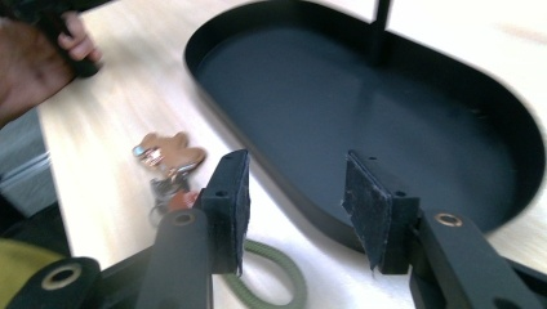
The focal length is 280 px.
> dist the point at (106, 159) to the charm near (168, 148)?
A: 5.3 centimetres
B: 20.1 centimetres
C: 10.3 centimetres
A
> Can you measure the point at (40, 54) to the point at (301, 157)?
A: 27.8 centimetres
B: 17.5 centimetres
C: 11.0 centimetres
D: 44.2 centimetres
A
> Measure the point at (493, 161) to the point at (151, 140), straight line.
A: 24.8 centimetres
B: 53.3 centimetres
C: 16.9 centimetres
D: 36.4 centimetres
A
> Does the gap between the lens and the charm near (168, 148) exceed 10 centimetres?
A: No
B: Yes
B
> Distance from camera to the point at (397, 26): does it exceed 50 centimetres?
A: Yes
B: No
B
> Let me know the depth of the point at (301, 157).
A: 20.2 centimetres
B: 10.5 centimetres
A
